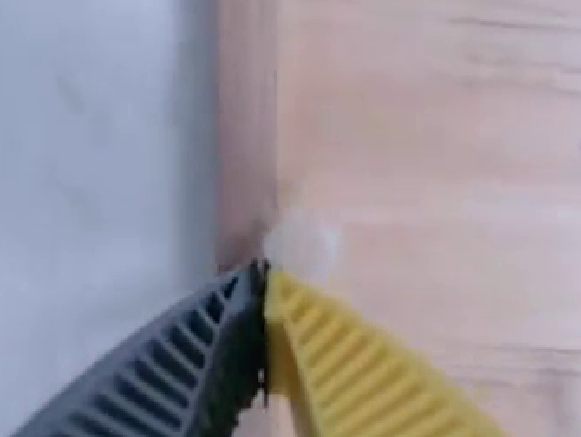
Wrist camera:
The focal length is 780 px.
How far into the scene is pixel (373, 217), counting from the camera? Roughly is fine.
around 13 cm
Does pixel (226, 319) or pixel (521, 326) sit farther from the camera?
pixel (521, 326)
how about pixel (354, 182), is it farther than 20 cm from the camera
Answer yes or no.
no
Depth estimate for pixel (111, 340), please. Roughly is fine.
around 14 cm
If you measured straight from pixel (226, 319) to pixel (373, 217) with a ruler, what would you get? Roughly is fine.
around 3 cm
